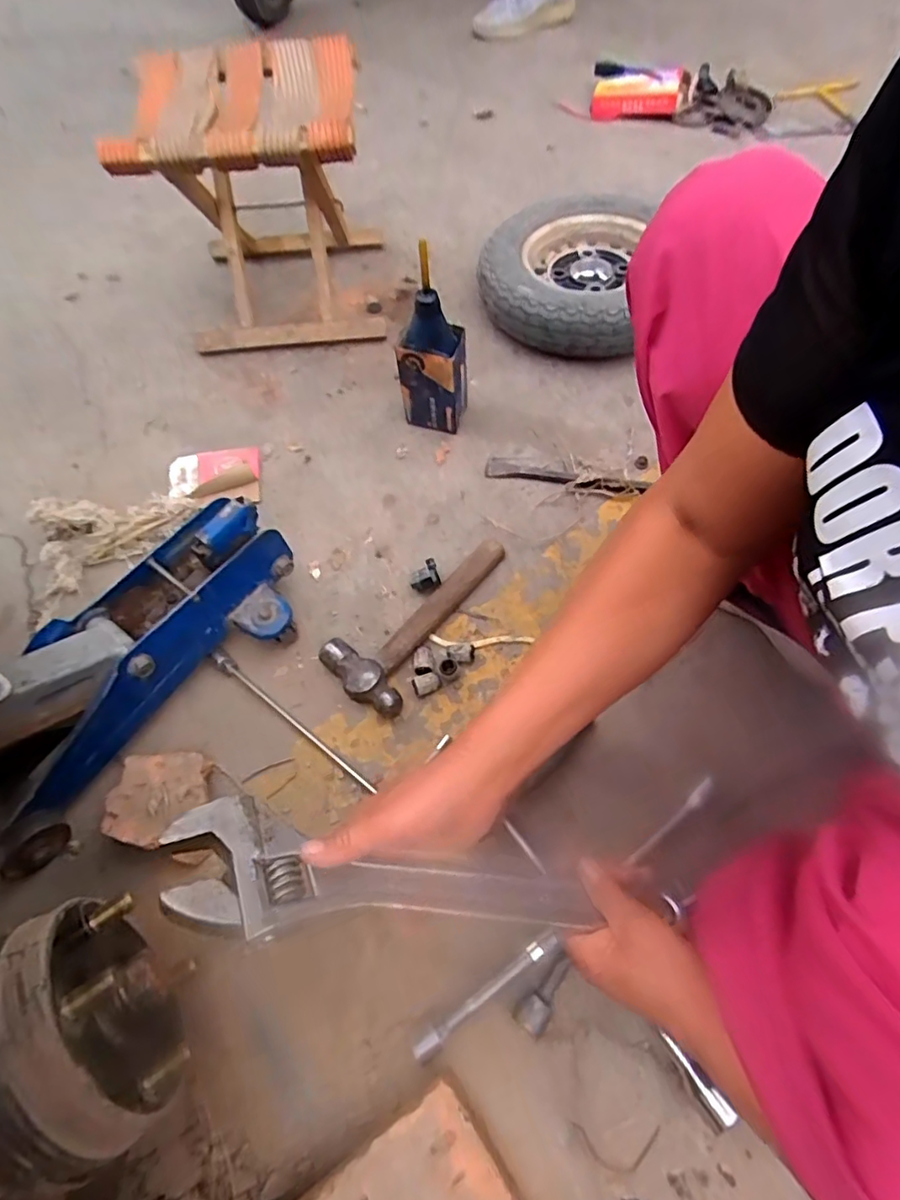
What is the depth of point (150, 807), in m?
0.558
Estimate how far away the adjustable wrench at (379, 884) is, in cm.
39.6
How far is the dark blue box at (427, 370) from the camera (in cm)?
76.4
